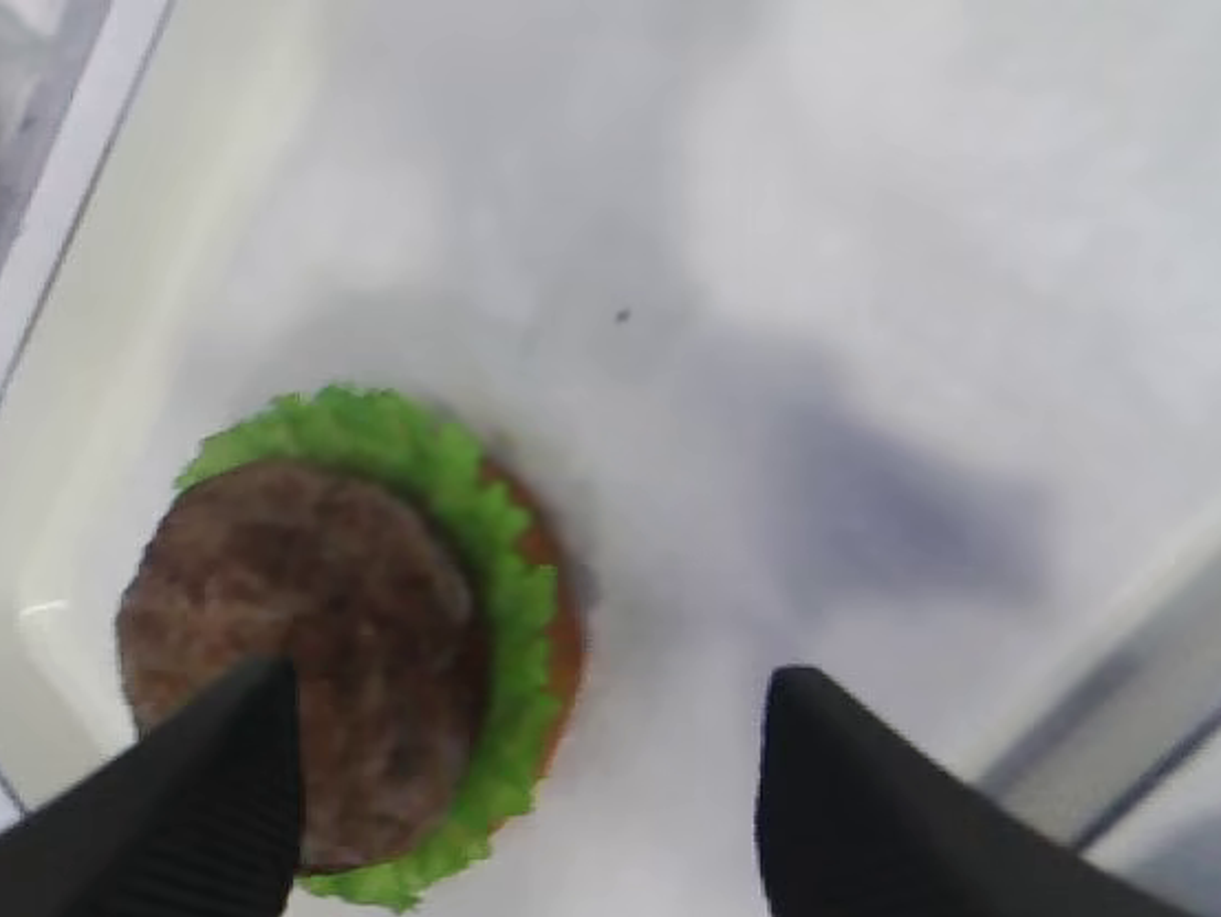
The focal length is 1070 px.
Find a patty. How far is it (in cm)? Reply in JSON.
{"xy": [283, 556], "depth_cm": 20.7}
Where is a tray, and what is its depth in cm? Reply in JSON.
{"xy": [836, 307], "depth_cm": 20.2}
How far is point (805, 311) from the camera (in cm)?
20.5
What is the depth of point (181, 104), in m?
0.257
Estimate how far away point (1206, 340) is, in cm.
17.4
